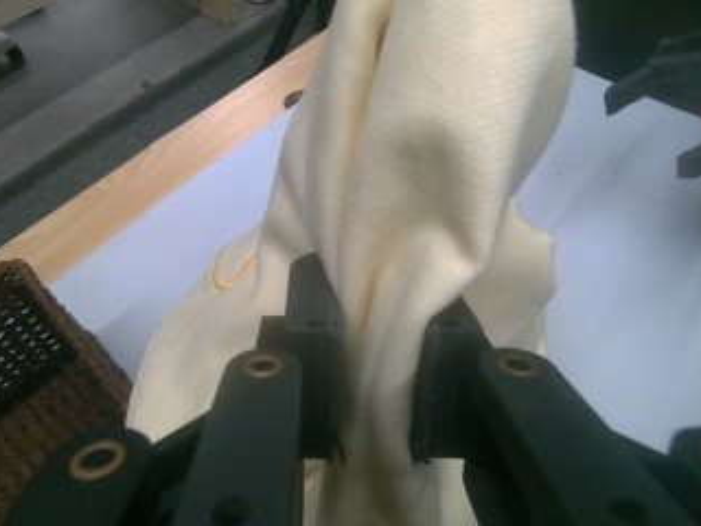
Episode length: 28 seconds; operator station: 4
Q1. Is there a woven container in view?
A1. Yes, at the left edge.

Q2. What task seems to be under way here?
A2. Picking up or folding fabric

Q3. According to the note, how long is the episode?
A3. 28 seconds

Q4. The cloth at (417,198) from point (5,435), distance in metres?
A4. 0.404 m

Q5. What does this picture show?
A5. A dark robotic gripper holds a bunched-up cream cloth above a white table with a wooden edge, with a brown woven basket off to the left.

